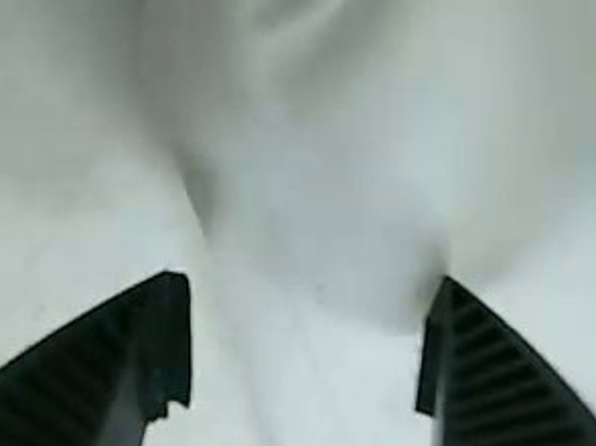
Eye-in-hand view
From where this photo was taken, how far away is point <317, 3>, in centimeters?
12.0 cm
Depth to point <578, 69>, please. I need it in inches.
5.0 in
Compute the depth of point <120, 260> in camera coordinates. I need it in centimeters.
13.9 cm
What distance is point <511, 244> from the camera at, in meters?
0.141 m
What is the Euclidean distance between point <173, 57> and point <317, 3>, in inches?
0.8 in
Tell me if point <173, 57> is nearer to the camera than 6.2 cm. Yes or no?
No
